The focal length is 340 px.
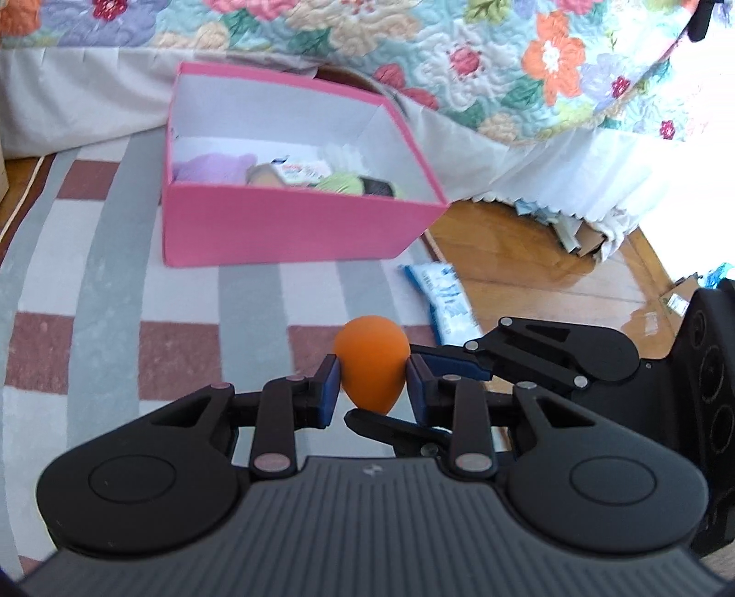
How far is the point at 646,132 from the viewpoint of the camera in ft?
1.55

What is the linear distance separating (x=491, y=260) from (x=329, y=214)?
381 millimetres

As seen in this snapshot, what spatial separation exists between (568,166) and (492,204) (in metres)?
0.20

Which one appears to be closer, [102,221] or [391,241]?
[102,221]

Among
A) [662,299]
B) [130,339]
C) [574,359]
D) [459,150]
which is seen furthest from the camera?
[662,299]

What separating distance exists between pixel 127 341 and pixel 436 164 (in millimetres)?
481

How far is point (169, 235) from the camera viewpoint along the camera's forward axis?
248 mm

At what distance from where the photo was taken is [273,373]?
0.28 m

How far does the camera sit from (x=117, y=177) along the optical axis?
299 millimetres

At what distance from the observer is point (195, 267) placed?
0.30 metres

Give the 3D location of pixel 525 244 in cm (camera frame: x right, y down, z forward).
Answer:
(34.9, -9.0, 70.8)

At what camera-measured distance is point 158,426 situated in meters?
0.06

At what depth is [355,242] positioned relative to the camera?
0.37 meters

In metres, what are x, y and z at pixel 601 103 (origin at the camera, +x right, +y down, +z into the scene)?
(0.391, -0.307, 0.421)

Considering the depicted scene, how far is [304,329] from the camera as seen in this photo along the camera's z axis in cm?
32.3

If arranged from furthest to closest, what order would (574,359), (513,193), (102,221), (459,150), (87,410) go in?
(513,193), (459,150), (102,221), (87,410), (574,359)

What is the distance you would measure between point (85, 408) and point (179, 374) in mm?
88

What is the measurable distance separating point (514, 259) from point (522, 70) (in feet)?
1.21

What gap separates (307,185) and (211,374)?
0.25 meters

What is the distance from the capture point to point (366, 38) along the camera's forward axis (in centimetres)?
35.7

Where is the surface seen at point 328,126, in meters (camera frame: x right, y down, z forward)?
(-0.058, -0.228, 0.453)

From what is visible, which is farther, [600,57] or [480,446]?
[600,57]
